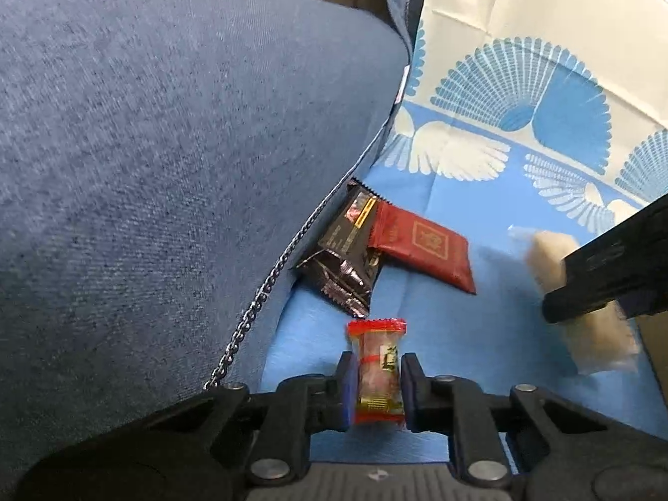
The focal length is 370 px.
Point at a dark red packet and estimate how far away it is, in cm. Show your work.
Position in the image: (411, 239)
Opposite edges: (374, 223), (470, 266)
Span in pixels = √((470 − 374)² + (266 − 223)²) = 105 px
True span ≈ 7.6 cm
Distance from the camera = focal length × true span ÷ span in pixels = 370 × 7.6 ÷ 105 = 26.8 cm
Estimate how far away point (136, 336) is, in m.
0.07
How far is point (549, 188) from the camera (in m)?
0.46
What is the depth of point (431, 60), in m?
0.44
